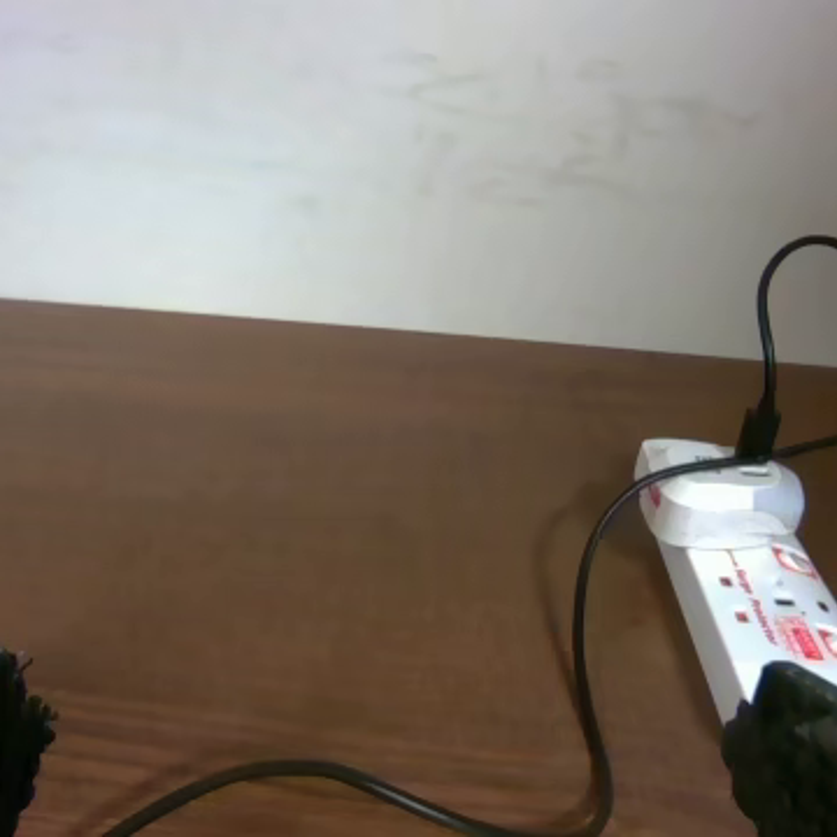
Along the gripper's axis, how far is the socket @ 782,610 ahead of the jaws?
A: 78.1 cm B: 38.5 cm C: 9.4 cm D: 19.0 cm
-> D
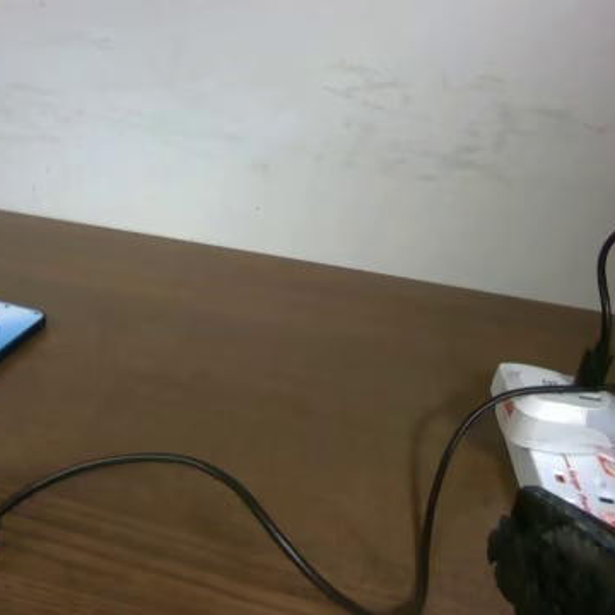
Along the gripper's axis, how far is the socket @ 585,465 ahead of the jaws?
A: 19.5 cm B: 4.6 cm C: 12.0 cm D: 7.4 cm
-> A
